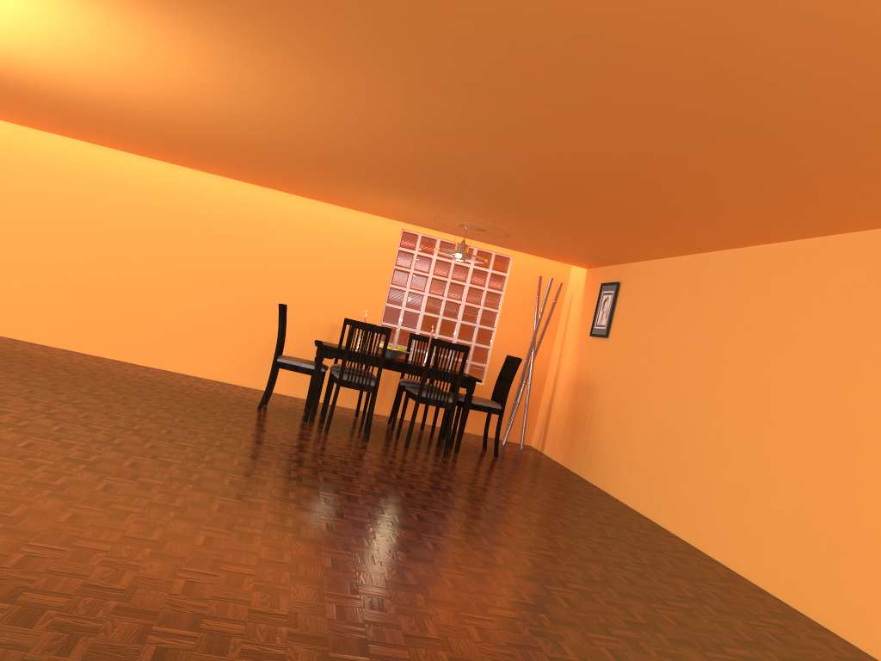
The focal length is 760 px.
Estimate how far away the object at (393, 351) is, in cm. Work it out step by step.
Endpoints: (373, 348), (408, 355)
Physical size ≈ 27.6 cm
Apparent size = √((408 - 373)² + (355 - 348)²) = 36 px
Distance from the camera = focal length × physical size / apparent size = 760 × 27.6 / 36 = 582.7 cm
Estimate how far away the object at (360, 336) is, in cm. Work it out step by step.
Endpoints: (366, 309), (358, 349)
Physical size ≈ 31.4 cm
Apparent size = √((366 - 358)² + (349 - 309)²) = 41 px
Distance from the camera = focal length × physical size / apparent size = 760 × 31.4 / 41 = 582.0 cm
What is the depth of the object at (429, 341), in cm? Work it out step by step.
Endpoints: (432, 325), (425, 365)
Physical size ≈ 31.8 cm
Apparent size = √((432 - 425)² + (365 - 325)²) = 41 px
Distance from the camera = focal length × physical size / apparent size = 760 × 31.8 / 41 = 589.5 cm
